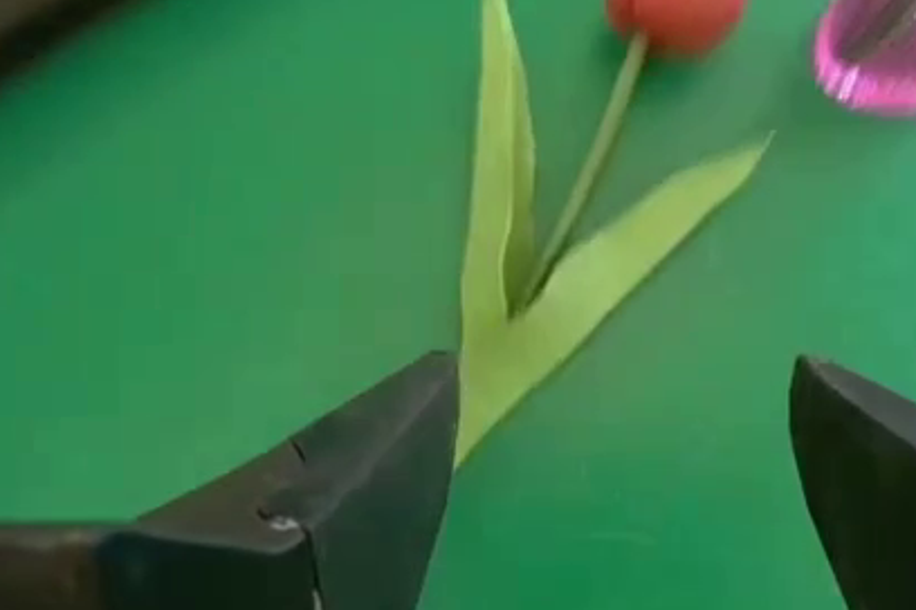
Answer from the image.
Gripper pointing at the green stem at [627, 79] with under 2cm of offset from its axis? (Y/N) N
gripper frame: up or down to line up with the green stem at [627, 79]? up
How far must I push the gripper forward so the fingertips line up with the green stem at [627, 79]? 103mm
